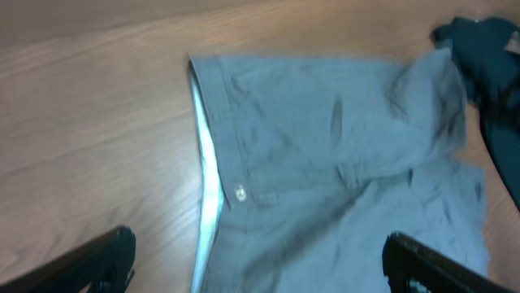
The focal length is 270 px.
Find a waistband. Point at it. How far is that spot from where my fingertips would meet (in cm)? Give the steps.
Where the fingertips would meet: pixel (258, 240), depth ≈ 9.5 cm
Waistband: pixel (223, 122), depth ≈ 39.0 cm
Ahead = object depth − fingertip depth = 39.0 − 9.5 = 29.5 cm
Right of the fingertips ≈ -5.4 cm
Down from the fingertips ≈ -7.0 cm
Distance = √(ahead² + right² + down²) = √(29.5² + (-5.4)² + (-7.0)²) = 30.8 cm
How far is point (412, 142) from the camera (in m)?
0.492
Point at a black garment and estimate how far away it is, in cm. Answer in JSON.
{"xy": [487, 56], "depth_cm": 57.8}
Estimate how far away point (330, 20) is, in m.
0.525
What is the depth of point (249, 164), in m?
0.386
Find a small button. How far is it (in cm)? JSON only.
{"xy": [240, 194], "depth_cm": 37.0}
